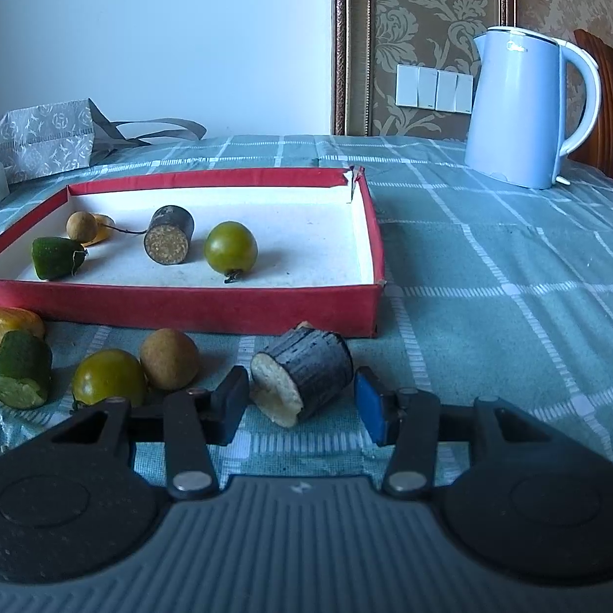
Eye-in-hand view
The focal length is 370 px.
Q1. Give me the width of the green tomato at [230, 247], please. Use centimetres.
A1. roughly 3.5 cm

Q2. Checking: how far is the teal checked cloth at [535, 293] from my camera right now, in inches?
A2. roughly 9.0 in

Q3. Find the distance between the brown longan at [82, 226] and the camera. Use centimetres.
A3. roughly 26.8 cm

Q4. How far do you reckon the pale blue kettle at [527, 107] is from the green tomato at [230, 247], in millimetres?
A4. roughly 449 mm

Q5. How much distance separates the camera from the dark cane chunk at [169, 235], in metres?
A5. roughly 0.244 m

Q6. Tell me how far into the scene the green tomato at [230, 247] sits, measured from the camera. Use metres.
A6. roughly 0.229 m

